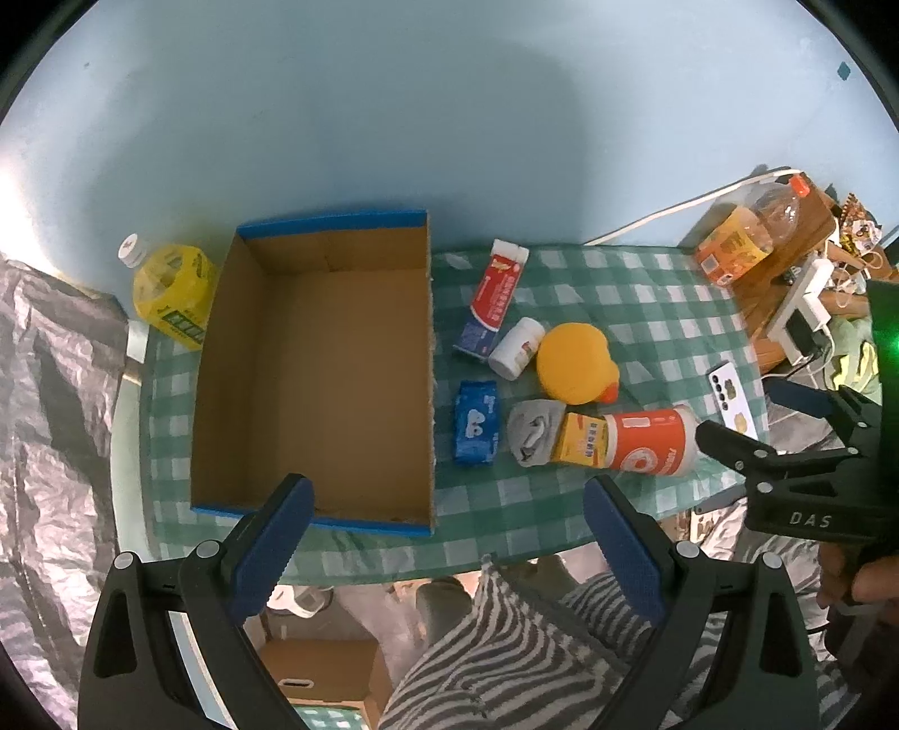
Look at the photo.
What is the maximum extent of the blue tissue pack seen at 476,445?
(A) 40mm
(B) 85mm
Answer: B
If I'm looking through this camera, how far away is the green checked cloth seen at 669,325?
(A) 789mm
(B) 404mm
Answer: B
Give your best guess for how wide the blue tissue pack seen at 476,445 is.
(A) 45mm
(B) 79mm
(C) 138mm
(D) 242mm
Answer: A
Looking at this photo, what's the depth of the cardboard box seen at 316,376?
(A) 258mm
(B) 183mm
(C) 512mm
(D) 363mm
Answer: D
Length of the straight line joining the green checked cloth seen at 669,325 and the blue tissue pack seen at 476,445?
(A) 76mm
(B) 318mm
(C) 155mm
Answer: B
